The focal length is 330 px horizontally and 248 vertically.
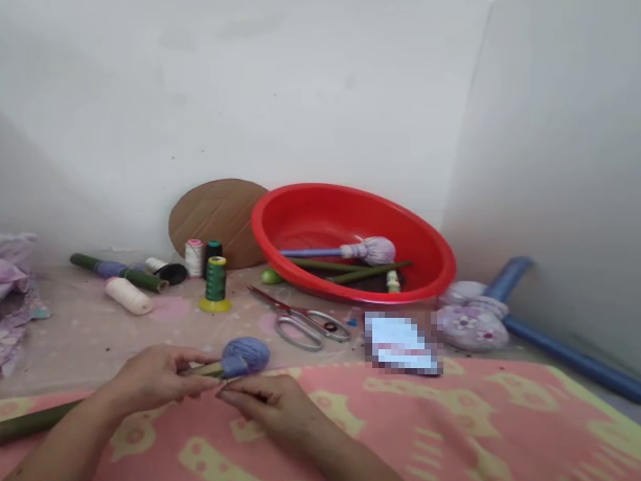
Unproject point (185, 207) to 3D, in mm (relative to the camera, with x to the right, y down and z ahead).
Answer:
(-287, -96, 664)

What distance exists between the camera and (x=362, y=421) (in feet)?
1.288

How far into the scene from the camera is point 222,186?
694mm

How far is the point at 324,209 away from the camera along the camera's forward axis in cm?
72.5

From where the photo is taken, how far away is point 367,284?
2.419 feet

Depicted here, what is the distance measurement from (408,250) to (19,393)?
740 millimetres

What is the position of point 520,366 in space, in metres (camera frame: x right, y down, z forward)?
(0.247, 0.223, 0.573)

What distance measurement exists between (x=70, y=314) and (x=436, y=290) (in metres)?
0.630

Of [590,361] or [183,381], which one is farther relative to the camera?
[590,361]

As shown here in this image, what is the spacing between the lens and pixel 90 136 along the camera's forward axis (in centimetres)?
58.4

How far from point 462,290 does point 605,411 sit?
23.8cm

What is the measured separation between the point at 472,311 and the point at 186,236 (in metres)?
0.529

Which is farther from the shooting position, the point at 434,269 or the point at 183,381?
the point at 434,269

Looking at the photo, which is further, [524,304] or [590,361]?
[524,304]

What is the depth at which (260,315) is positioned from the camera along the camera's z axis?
578mm

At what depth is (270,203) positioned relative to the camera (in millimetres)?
666

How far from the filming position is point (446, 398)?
458 millimetres

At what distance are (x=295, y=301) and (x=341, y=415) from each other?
0.296 m

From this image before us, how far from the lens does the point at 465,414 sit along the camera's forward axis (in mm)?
441

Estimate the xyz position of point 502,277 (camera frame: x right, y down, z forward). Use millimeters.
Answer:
(283, 81, 704)

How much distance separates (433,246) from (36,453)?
0.740 m
